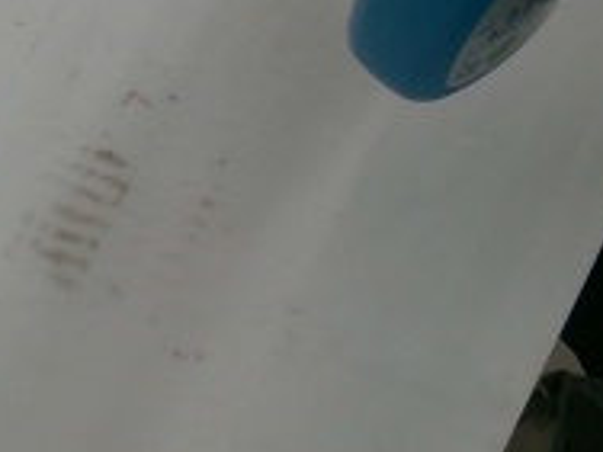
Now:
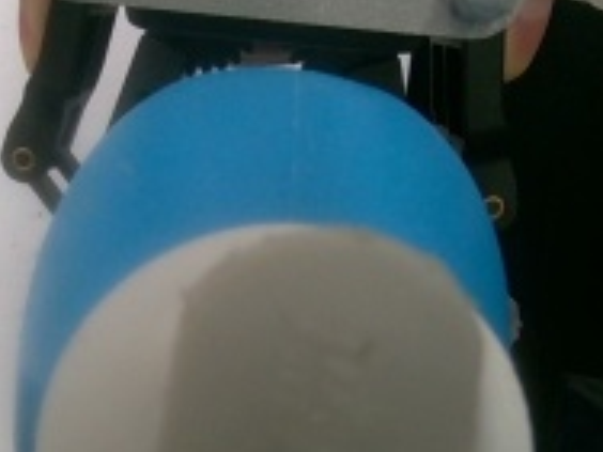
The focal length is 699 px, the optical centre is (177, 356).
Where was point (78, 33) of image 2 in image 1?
out of view
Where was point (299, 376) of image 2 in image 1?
out of view
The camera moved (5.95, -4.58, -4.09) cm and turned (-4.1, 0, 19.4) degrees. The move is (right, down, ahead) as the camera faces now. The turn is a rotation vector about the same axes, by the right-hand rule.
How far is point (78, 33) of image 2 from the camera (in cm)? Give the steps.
Same point in image 1: out of view, so can't triangulate
Estimated depth: about 16.3 cm
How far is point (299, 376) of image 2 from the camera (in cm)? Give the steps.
Same point in image 1: out of view, so can't triangulate
Estimated depth: about 5.8 cm
